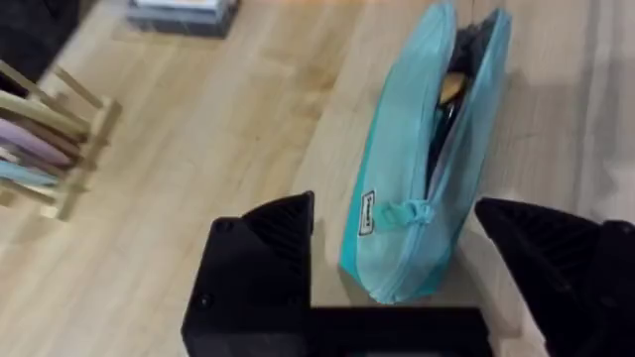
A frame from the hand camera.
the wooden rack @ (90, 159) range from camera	34.8 cm.
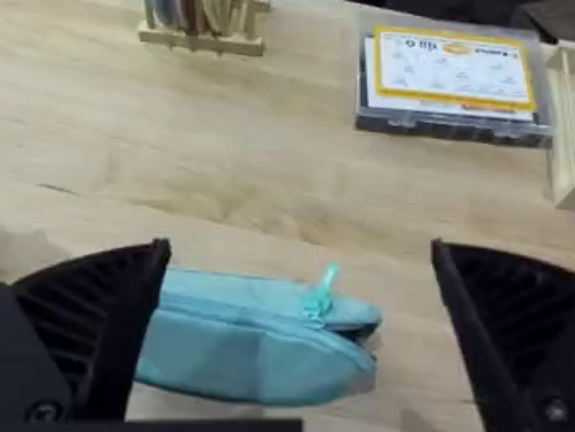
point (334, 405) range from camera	45.0 cm.
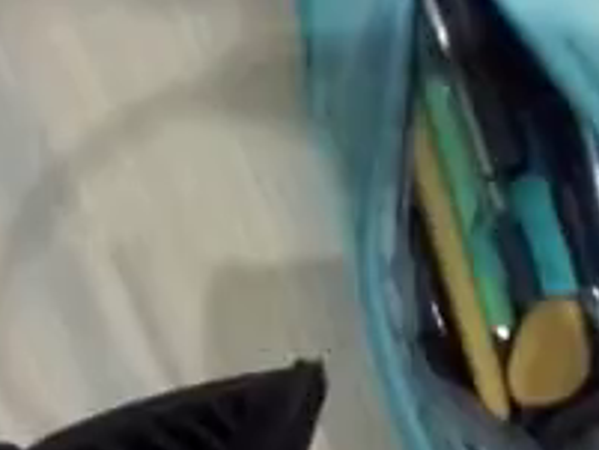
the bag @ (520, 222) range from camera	33.7 cm.
